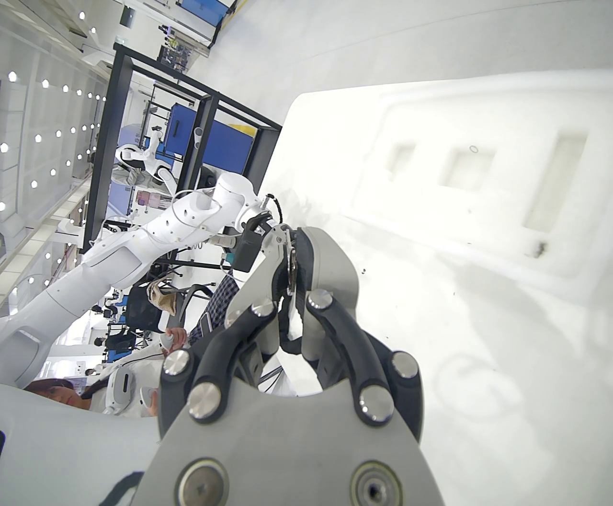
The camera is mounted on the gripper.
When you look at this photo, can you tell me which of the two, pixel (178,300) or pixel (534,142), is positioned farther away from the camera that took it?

Pixel (178,300).

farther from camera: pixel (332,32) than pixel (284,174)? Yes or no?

Yes.

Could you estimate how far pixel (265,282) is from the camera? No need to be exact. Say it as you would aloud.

Ten centimetres.

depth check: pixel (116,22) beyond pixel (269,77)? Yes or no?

Yes.

